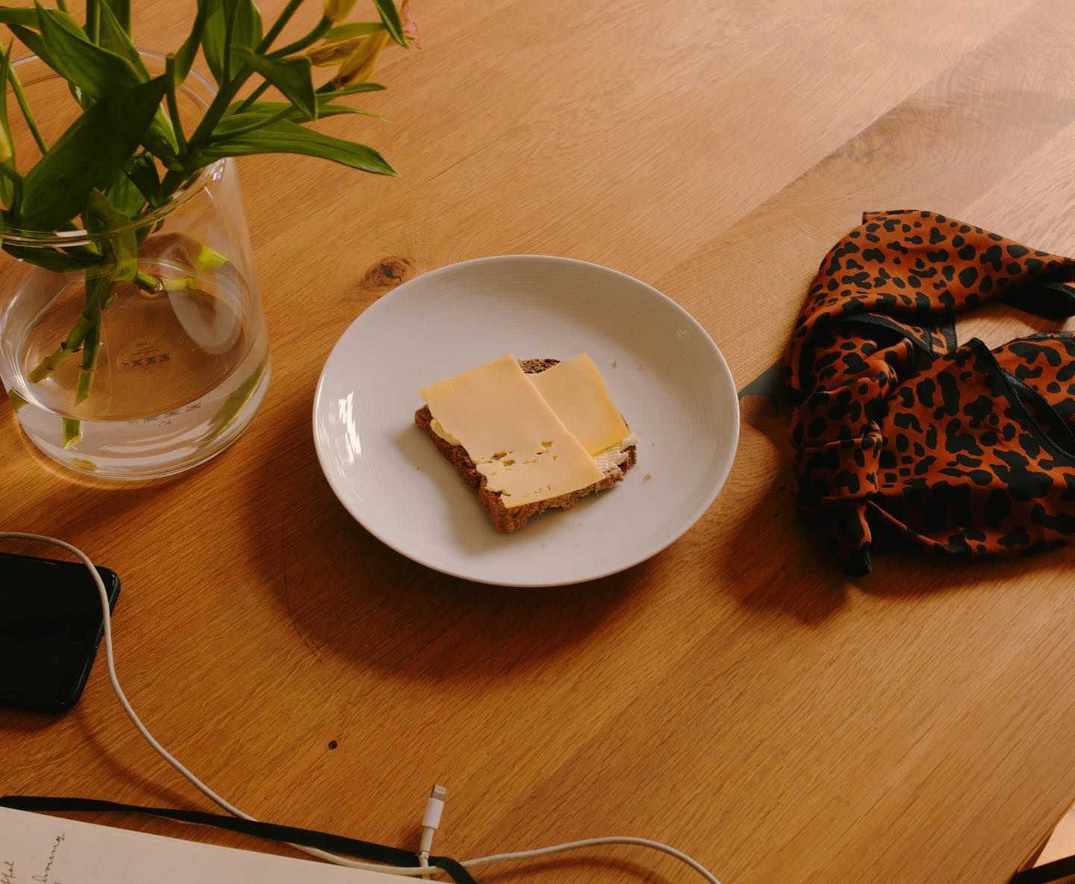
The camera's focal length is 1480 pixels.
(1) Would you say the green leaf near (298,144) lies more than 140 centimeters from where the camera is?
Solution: No
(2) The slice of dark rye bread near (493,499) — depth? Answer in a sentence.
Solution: That's 69.1 centimeters.
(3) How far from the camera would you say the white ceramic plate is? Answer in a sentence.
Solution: I'd say 78.0 centimeters.
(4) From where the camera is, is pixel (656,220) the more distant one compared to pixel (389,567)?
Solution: Yes
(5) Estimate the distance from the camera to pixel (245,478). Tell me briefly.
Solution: Maybe 72.9 centimeters.
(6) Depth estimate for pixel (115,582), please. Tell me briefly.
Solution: 68.4 centimeters or so.
